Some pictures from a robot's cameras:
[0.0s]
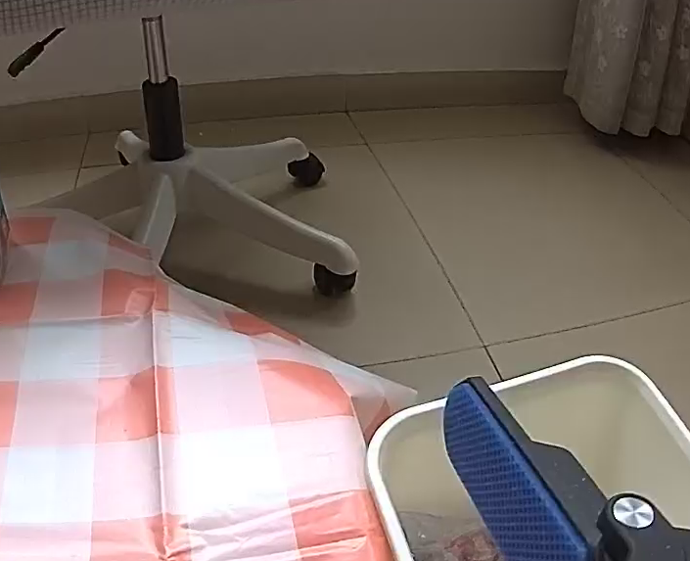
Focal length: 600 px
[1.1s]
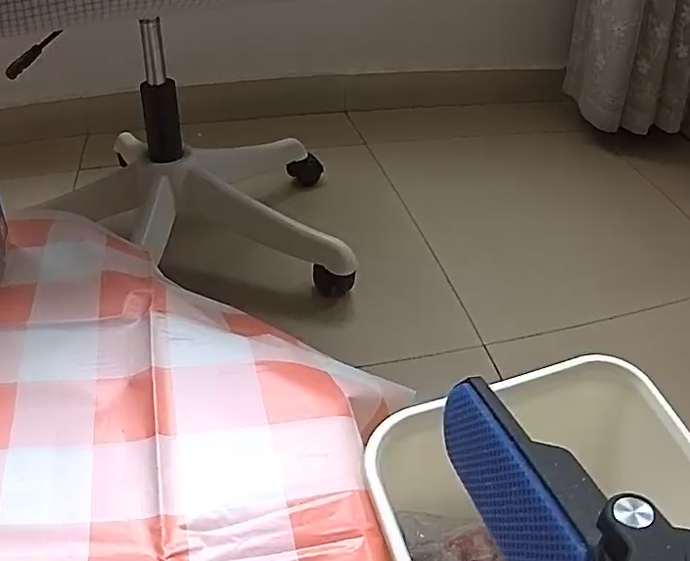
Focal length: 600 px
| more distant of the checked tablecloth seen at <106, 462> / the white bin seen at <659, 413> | the white bin |
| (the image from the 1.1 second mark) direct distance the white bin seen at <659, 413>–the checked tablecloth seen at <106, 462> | 372 mm |
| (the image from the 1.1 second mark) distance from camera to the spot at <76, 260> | 478 mm |
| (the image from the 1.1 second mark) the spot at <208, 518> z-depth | 311 mm |
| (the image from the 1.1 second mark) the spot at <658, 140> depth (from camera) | 1367 mm |
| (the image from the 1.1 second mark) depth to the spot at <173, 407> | 367 mm |
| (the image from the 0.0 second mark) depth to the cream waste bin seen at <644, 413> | 401 mm |
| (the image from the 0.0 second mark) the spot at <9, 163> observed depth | 1116 mm |
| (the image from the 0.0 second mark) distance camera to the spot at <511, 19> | 1343 mm |
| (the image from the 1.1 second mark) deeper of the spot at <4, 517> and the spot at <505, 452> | the spot at <4, 517> |
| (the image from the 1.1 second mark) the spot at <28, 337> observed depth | 400 mm |
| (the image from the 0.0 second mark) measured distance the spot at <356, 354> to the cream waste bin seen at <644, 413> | 436 mm |
